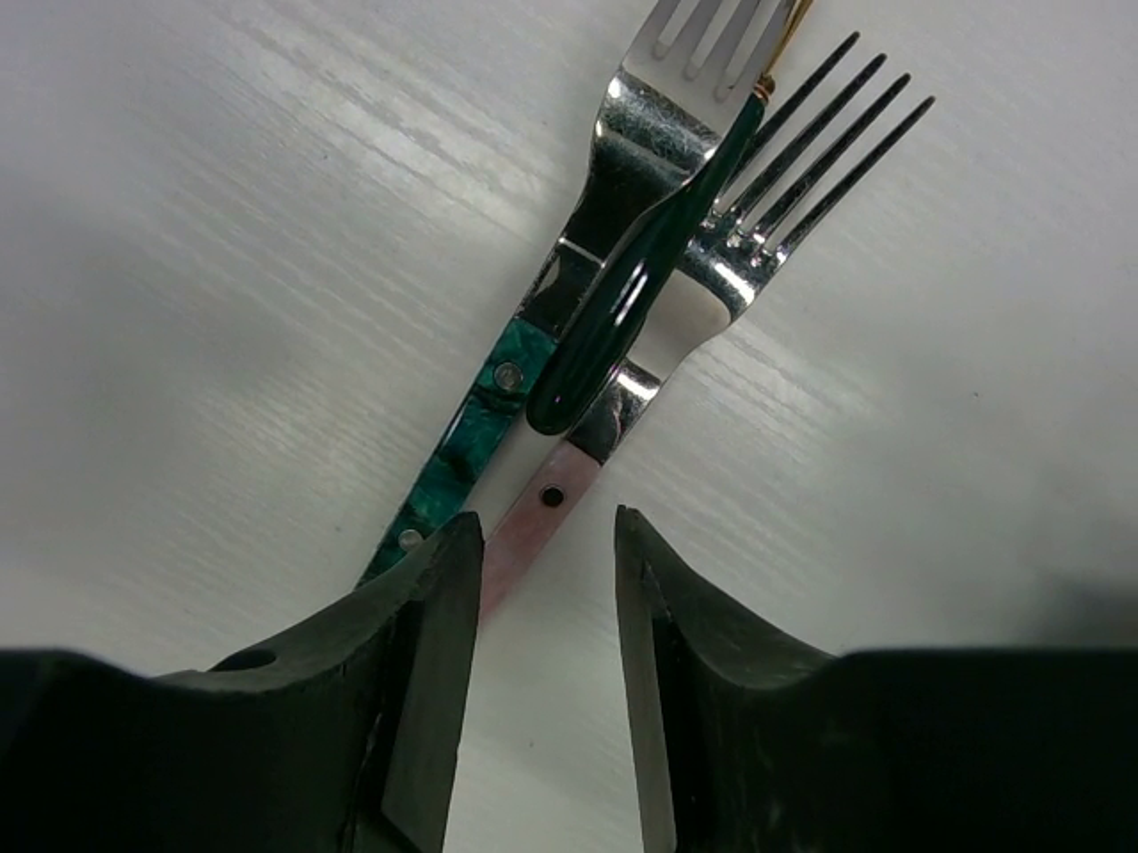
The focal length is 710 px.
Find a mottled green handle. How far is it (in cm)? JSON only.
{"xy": [495, 398], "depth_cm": 15.8}
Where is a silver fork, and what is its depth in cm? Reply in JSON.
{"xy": [733, 258], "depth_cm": 15.8}
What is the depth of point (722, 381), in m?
0.167
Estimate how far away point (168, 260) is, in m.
0.157
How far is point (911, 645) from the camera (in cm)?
18.8
